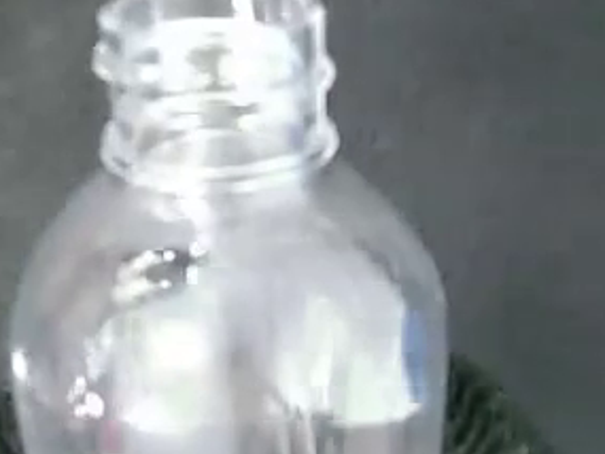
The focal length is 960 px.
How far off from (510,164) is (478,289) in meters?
0.03

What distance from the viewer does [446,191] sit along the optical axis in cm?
20.0

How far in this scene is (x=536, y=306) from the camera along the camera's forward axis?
0.21 meters

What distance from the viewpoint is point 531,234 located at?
0.669 ft

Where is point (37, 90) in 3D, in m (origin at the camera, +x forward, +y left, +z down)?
(0.188, 0.052, -0.027)

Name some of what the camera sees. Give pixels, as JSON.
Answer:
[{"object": "uncapped clear bottle", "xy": [226, 357]}]

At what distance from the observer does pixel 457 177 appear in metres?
0.20

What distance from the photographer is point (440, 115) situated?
194 mm

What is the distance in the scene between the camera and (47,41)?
0.18 metres

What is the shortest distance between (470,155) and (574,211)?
0.03 m

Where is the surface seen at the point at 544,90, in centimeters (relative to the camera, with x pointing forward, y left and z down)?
(19.3, -4.8, -2.7)

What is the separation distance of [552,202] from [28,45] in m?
0.11

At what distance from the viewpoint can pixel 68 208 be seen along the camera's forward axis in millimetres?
192

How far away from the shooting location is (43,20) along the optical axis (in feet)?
0.60
